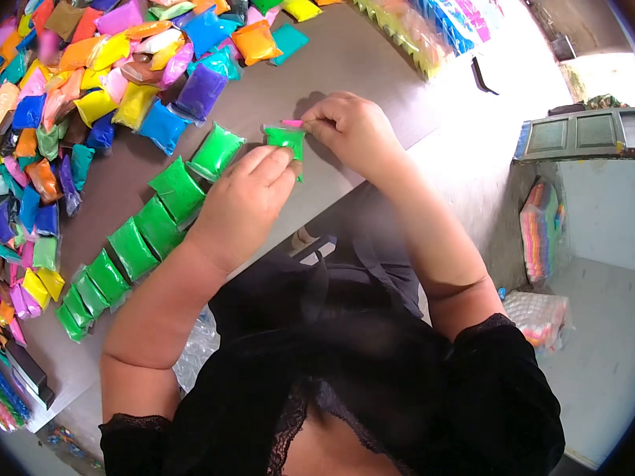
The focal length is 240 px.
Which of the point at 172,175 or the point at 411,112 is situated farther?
the point at 411,112

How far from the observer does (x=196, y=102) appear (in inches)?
8.98

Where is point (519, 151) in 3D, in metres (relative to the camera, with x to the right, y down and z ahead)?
(1.509, -0.620, 1.258)

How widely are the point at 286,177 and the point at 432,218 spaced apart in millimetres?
162

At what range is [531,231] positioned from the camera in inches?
52.81

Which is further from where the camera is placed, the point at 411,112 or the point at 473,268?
the point at 411,112

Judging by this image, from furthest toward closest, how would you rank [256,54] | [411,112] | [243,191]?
1. [411,112]
2. [256,54]
3. [243,191]

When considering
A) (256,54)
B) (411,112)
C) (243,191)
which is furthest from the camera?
(411,112)

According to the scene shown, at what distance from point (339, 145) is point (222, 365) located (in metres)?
0.389

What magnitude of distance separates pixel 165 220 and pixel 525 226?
6.965 feet

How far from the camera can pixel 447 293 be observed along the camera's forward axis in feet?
0.910

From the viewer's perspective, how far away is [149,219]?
24.0cm

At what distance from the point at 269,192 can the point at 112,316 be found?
0.866 ft

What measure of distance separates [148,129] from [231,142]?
113mm

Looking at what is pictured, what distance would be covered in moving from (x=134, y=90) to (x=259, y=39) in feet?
0.557

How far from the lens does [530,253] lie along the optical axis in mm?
1420

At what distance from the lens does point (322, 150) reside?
29.9cm

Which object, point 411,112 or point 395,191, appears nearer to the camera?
point 395,191

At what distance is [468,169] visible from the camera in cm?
118.1

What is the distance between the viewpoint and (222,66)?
23.1 centimetres

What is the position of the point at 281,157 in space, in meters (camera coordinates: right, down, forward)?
(-0.036, -0.079, 0.229)

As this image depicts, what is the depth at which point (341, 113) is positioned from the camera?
223mm

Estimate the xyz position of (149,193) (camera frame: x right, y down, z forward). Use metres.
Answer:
(-0.202, -0.052, 0.240)
